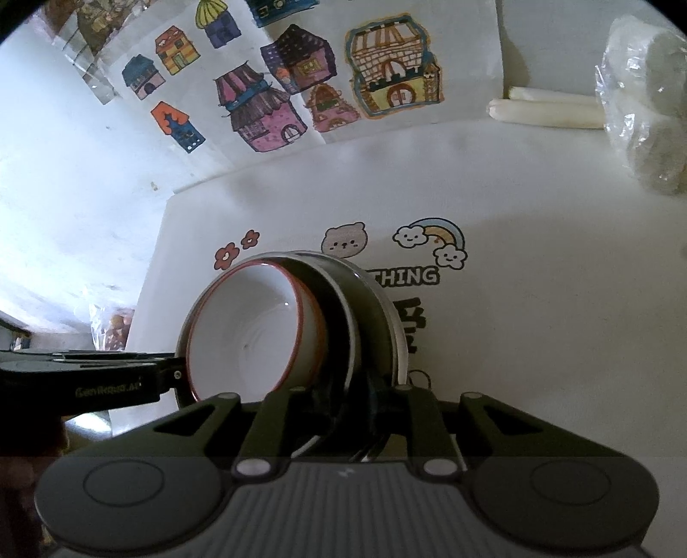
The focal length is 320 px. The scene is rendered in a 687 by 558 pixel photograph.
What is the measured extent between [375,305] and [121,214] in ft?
1.77

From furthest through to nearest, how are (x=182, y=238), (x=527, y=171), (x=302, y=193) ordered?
(x=182, y=238), (x=302, y=193), (x=527, y=171)

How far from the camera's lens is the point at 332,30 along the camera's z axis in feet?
0.66

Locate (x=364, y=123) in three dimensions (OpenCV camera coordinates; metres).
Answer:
(0.017, -0.181, 0.294)

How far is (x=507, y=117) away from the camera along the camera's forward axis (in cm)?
23.9

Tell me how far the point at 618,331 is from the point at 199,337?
0.876 ft

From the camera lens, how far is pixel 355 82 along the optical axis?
252 millimetres

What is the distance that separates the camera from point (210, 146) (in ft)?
1.08

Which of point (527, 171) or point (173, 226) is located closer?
point (527, 171)

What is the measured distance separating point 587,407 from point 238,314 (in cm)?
22.2

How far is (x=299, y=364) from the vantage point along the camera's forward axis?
0.13 metres

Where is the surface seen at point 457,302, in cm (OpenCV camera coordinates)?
(7.3, 0.3, 20.6)

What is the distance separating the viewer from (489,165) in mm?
239

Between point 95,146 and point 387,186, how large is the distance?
1.338 feet

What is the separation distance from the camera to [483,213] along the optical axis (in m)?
0.22

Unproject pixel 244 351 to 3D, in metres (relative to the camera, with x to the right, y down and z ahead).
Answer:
(-0.062, 0.032, 0.181)

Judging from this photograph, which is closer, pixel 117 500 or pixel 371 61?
pixel 117 500

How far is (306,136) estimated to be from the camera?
1.044 feet

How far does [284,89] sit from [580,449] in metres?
0.34

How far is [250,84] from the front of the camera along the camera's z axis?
25.5 cm

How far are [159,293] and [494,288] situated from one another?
34.7 centimetres

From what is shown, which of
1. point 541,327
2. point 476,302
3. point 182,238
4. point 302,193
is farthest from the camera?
point 182,238

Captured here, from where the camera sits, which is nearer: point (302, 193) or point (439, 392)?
point (439, 392)
